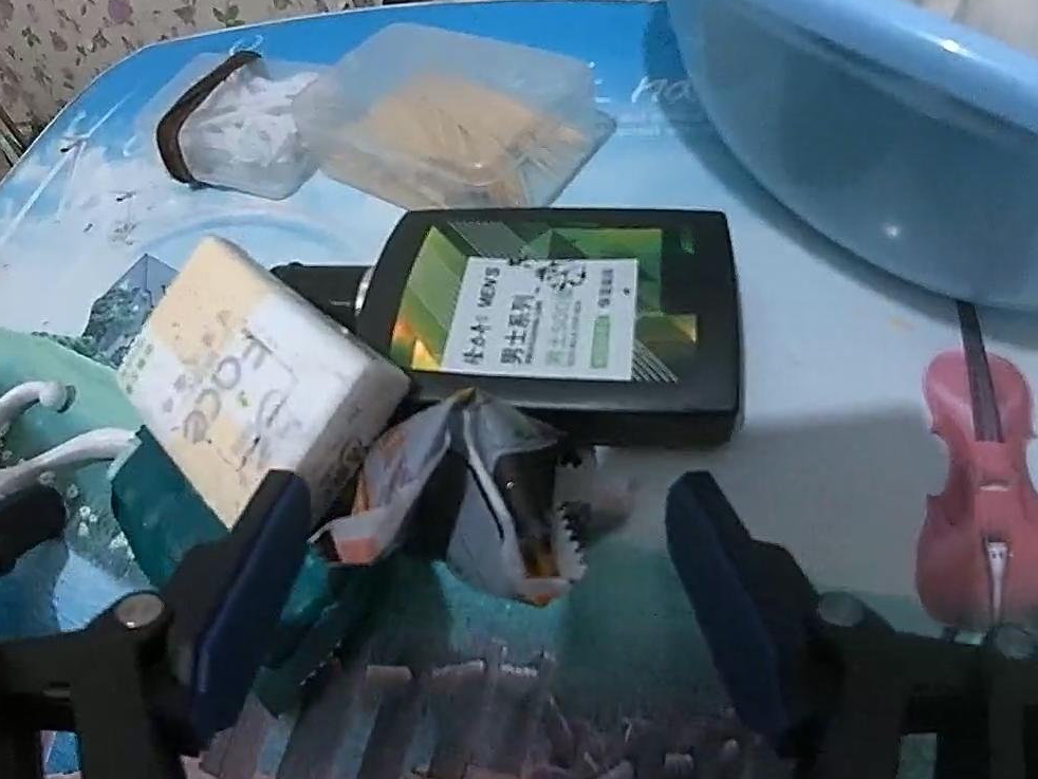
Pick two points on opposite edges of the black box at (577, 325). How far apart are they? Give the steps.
Real size ≈ 8.7 cm
Opposite edges: (356, 320), (740, 330)
Size in pixels = √((740 - 356)² + (330 - 320)²) = 384 px
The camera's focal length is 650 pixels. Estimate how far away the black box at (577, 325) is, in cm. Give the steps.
Distance from the camera = focal length × real size / size in pixels = 650 × 8.7 / 384 = 14.7 cm
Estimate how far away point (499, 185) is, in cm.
19.0
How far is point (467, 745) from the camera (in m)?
0.111
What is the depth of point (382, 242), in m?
0.202
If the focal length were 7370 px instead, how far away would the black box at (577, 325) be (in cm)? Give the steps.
Distance from the camera = focal length × real size / size in pixels = 7370 × 8.7 / 384 = 167.0 cm
